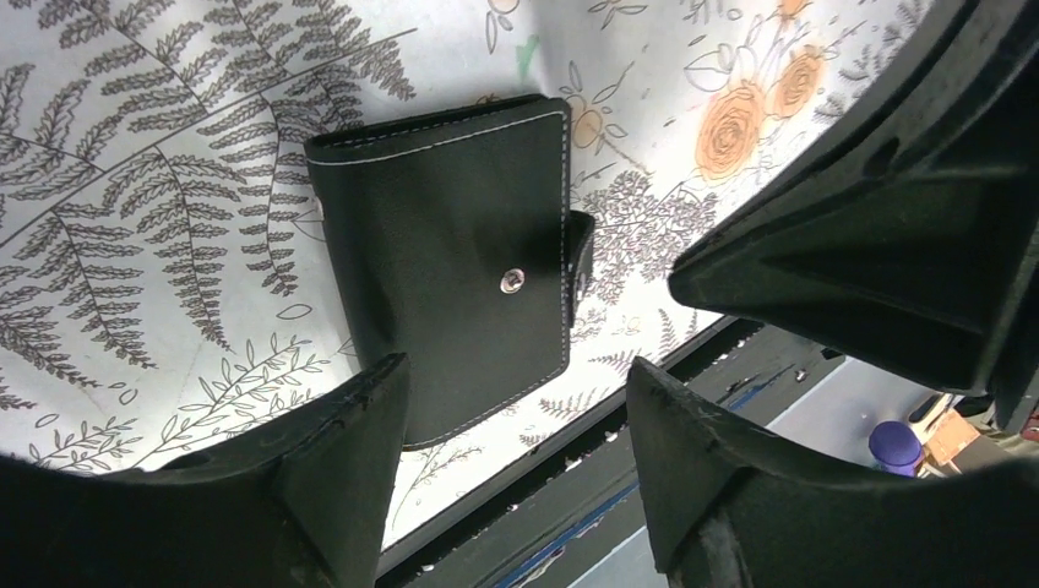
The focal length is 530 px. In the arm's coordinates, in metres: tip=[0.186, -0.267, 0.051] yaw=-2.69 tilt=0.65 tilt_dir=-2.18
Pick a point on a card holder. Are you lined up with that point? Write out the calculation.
Card holder: at (460, 238)
Going straight down, the gripper lands at: (471, 323)
Error right in the image ~ -0.002 m
Error up in the image ~ 0.031 m
Image right, in the arm's axes = (cos(yaw), sin(yaw)) = (cos(-2.69), sin(-2.69)) = (-0.900, -0.436)
Image up, in the arm's axes = (-sin(yaw), cos(yaw)) = (0.436, -0.900)
Move = error right * image right + error up * image up = -0.002 * (-0.900, -0.436) + 0.031 * (0.436, -0.900) = (0.015, -0.027) m
Goal = tip + move = (0.186, -0.267) + (0.015, -0.027) = (0.201, -0.294) m
Length of the move = sqrt(0.015**2 + (-0.027)**2) = 0.031 m
Lined up (within 0.02 m)? 0.031 >= 0.02, so no
